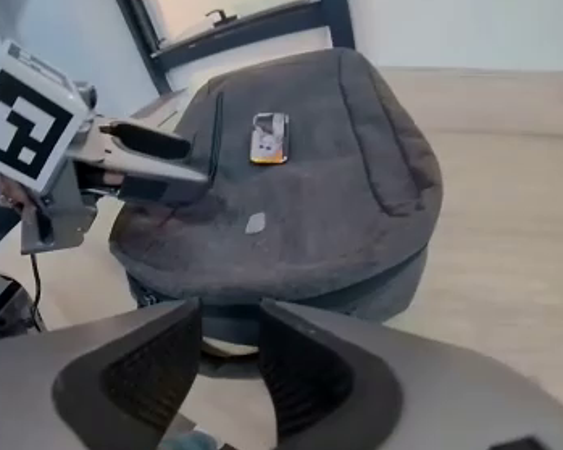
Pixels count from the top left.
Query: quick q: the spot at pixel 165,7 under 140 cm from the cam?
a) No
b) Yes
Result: b
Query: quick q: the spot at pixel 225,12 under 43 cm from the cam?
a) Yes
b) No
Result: b
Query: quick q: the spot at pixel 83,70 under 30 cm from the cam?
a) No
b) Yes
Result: a
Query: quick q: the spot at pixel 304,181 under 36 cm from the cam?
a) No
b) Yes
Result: b
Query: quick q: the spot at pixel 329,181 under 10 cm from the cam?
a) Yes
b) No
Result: b
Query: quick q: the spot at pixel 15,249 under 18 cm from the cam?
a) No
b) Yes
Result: a
